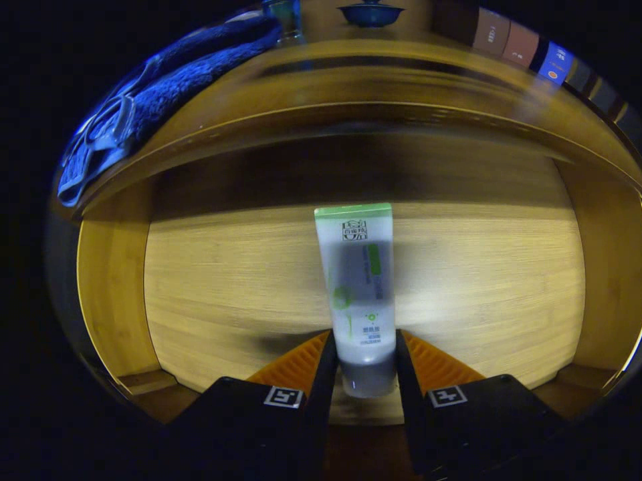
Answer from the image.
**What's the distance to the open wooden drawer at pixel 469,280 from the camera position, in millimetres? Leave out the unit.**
128

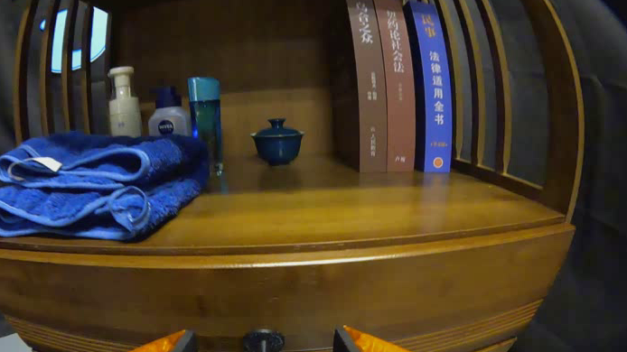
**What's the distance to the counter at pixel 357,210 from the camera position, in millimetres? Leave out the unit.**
220

